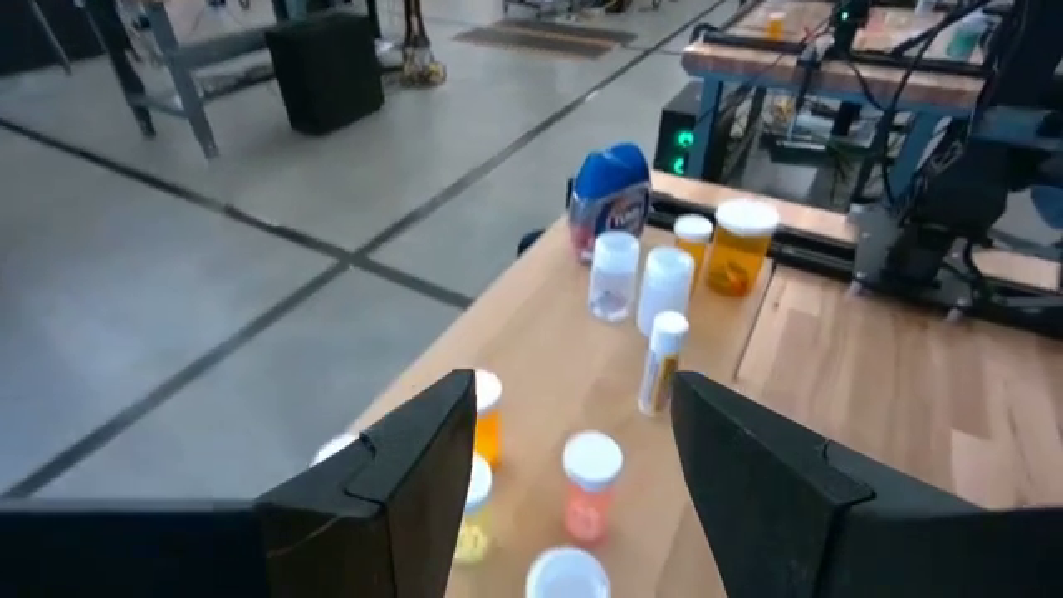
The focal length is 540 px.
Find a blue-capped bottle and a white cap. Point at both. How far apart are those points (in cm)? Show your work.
Blue-capped bottle: at (610, 185), depth: about 42.0 cm
White cap: at (592, 459), depth: about 23.8 cm
Difference in the image plane: about 16.5 cm
Depth difference = 42.0 - 23.8 = 18.2 cm
Total distance = sqrt(difference in the image plane^2 + depth difference^2) = sqrt(16.5^2 + 18.2^2) = 24.6 cm
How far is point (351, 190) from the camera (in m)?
2.74
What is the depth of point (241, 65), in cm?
327.8
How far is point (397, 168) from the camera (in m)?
2.95
